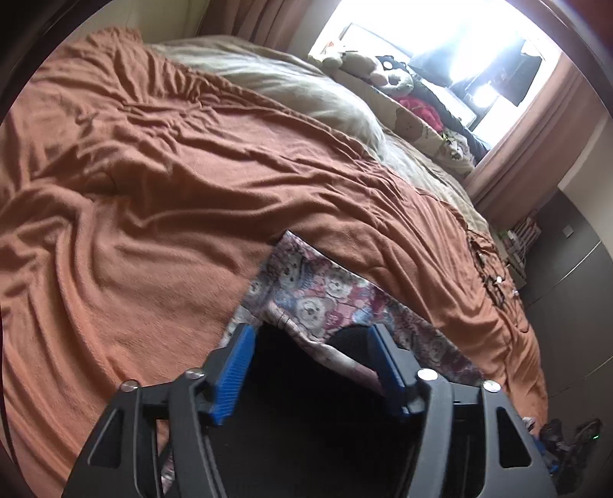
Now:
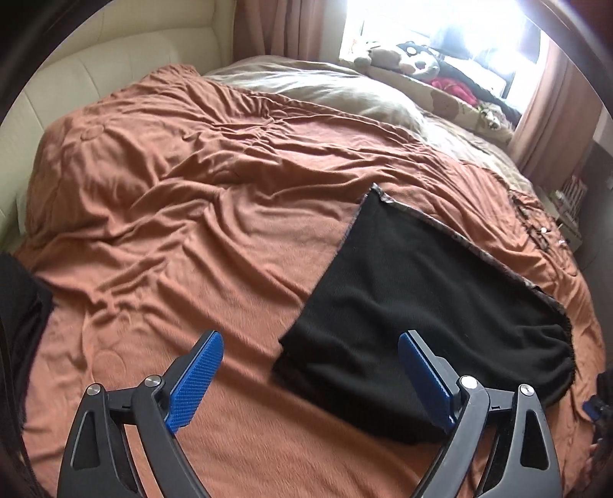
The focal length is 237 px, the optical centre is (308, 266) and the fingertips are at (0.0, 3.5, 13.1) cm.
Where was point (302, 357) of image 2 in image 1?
out of view
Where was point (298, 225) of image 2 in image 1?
[169, 278]
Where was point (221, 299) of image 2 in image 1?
[60, 396]
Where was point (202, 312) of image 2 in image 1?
[41, 412]
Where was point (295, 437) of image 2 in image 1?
out of view
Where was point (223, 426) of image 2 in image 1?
out of view
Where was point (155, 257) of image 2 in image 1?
[2, 305]
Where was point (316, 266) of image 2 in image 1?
[186, 357]
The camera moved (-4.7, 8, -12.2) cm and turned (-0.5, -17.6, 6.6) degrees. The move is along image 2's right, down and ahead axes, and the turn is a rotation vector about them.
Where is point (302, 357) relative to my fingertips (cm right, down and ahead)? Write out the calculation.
Match in image 1: out of view, so can't triangulate
Depth by eye ≈ 21.4 cm
Right of the camera ≈ -0.6 cm
Down from the camera ≈ 8.6 cm
Offset = (right, down, depth) − fingertips = (-0.6, 8.6, 21.4) − (0.0, 3.5, 13.1) = (-0.6, 5.1, 8.3) cm
Between the fingers? no
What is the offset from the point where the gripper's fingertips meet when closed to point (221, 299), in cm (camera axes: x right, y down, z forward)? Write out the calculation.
Match in image 1: (60, 396)
Lens distortion: too large to triangulate
Depth by eye ≈ 25.3 cm
Right of the camera ≈ -9.9 cm
Down from the camera ≈ 3.7 cm
Offset = (right, down, depth) − fingertips = (-9.9, 3.7, 25.3) − (0.0, 3.5, 13.1) = (-9.9, 0.2, 12.2) cm
Between the fingers? no
